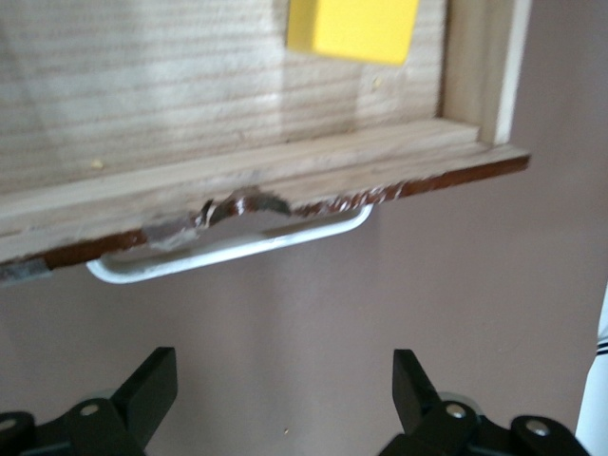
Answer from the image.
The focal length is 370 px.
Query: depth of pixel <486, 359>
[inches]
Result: 20 in
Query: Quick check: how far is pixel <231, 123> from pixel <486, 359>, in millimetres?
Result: 470 mm
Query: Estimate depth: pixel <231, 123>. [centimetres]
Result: 21 cm
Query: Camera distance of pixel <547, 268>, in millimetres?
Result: 477 mm
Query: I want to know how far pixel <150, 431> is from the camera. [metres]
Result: 0.13 m
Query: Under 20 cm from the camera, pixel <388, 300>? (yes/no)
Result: No
